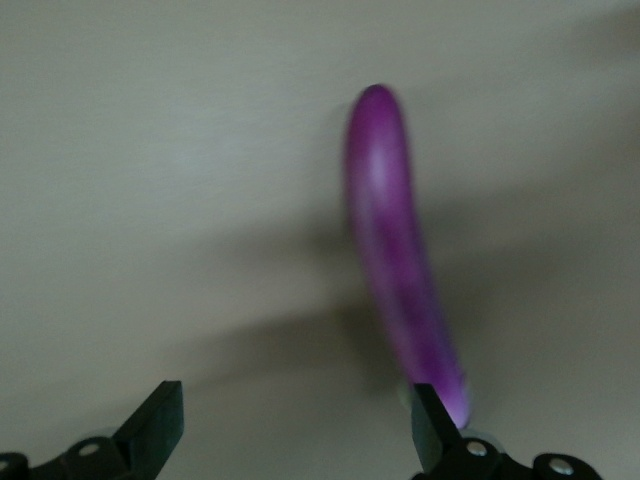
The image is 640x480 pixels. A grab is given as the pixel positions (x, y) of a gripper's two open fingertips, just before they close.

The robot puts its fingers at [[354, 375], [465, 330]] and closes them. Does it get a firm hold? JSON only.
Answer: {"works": false, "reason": "off_balance"}

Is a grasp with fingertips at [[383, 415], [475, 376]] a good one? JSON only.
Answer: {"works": false, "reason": "off_balance"}

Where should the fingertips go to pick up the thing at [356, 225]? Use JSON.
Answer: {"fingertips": [[349, 289], [437, 260]]}

